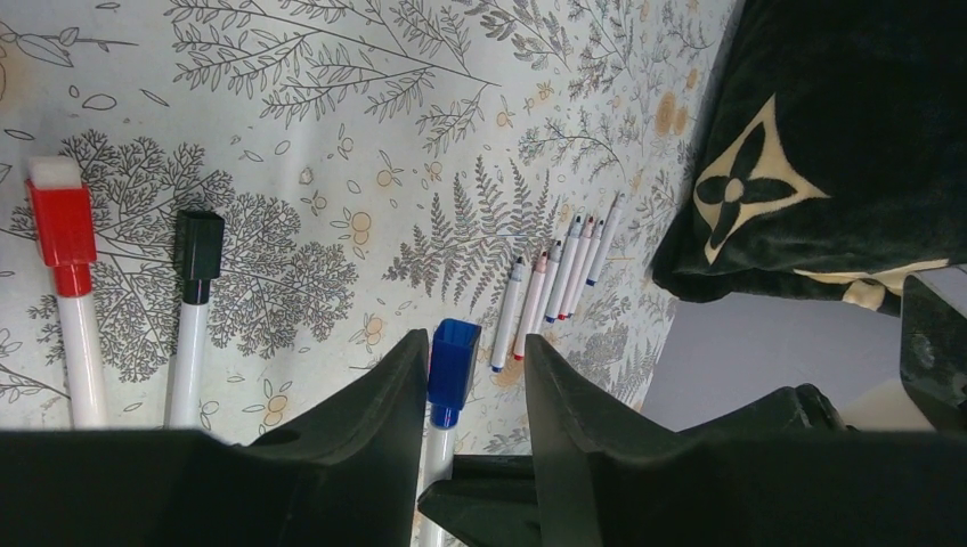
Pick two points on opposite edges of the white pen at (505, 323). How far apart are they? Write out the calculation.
True span ≈ 8.8 cm
Edge pixels: (495, 372), (519, 258)
Span in pixels = √((519 − 495)² + (372 − 258)²) = 116 px
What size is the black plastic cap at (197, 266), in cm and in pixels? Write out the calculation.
True span ≈ 3.5 cm
Edge pixels: (195, 304), (201, 211)
Span in pixels = √((201 − 195)² + (304 − 211)²) = 93 px
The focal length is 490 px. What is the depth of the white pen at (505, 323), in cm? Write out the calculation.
Depth = focal length × true span / span in pixels = 490 × 8.8 / 116 = 37.2 cm
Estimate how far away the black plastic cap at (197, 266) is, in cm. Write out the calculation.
Depth = focal length × true span / span in pixels = 490 × 3.5 / 93 = 18.4 cm
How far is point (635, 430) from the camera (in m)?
0.07
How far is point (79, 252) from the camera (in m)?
0.15
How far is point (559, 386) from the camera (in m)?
0.10
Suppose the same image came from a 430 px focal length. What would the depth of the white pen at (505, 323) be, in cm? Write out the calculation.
Depth = focal length × true span / span in pixels = 430 × 8.8 / 116 = 32.6 cm
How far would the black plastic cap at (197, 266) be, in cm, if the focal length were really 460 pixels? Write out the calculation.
Depth = focal length × true span / span in pixels = 460 × 3.5 / 93 = 17.3 cm
